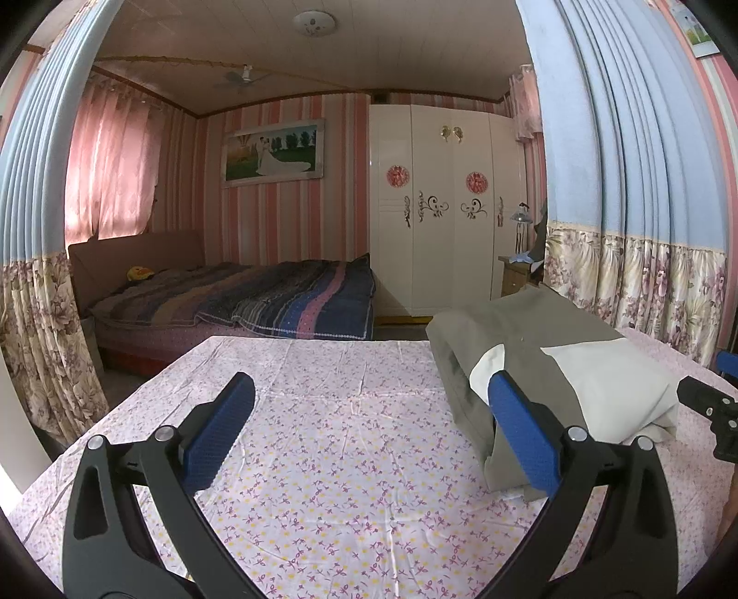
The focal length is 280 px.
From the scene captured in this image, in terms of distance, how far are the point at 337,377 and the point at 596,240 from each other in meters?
0.597

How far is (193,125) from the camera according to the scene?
2.713 m

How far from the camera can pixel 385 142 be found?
7.963 feet

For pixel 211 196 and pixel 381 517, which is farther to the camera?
pixel 211 196

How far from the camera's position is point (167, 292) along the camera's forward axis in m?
1.732

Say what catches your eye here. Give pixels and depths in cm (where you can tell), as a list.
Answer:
- table (322, 460): 24.1 cm
- bed (240, 299)
- white wardrobe (438, 221): 257.1 cm

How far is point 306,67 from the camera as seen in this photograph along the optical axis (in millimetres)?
2119

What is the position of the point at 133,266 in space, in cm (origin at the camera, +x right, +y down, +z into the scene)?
(-223.2, -27.3, 200.6)

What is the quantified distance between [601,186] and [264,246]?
333.6cm

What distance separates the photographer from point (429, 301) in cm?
274.2

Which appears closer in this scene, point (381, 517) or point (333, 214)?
point (381, 517)

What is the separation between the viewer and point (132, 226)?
2020 millimetres

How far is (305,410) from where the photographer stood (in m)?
0.324

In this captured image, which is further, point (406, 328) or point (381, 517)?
point (406, 328)

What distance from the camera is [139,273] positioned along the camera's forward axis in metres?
1.956

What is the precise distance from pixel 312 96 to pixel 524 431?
12.177 ft

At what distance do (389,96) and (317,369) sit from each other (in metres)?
3.086

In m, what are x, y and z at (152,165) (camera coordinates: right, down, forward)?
(-2.262, -1.356, 2.097)
